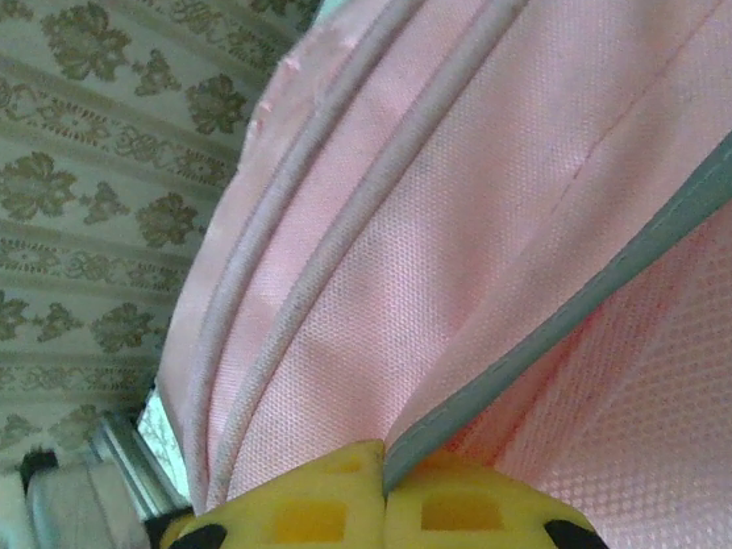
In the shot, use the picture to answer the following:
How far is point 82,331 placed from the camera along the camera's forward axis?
57.9 cm

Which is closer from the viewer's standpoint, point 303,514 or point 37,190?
point 303,514

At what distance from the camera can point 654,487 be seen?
0.094 meters

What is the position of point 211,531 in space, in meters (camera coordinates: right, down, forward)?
(-0.019, 0.031, 0.062)

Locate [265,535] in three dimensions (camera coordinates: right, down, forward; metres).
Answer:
(-0.012, 0.032, 0.063)

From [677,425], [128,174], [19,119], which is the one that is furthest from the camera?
[128,174]

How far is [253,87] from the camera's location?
57.9cm

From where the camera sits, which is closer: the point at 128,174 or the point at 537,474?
the point at 537,474

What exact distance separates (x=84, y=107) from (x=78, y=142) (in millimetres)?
34

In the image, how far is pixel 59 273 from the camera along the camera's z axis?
532 millimetres

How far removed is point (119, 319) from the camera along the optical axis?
0.603 metres

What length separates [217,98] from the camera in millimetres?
558

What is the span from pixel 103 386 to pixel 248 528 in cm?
65.4

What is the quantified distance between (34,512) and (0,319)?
0.456 m

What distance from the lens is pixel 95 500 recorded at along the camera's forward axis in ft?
0.516

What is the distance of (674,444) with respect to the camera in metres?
0.095

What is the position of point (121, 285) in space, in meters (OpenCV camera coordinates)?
(-0.277, 0.012, 0.586)

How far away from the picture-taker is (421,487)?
0.072 metres

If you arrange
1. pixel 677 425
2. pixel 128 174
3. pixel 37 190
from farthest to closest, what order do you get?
pixel 128 174, pixel 37 190, pixel 677 425

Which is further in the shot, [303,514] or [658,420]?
[658,420]

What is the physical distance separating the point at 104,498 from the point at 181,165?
1.525ft

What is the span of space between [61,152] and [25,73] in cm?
7.3

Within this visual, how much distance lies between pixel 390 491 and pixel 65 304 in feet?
1.907
